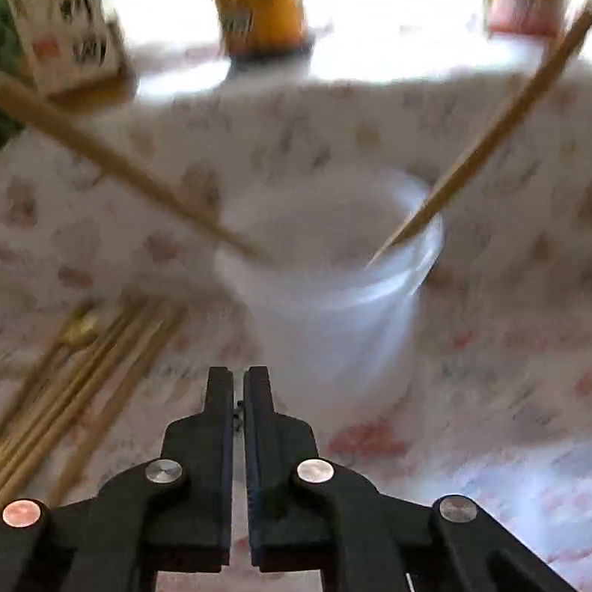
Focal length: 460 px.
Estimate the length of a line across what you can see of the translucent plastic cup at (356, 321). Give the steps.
True size ≈ 12.5 cm
Edge pixels: (303, 176), (388, 407)
Size in the image = √((388 − 303)² + (407 − 176)²) = 246 px
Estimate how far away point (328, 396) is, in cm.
20.3
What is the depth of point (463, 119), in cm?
22.7
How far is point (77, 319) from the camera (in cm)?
32.6
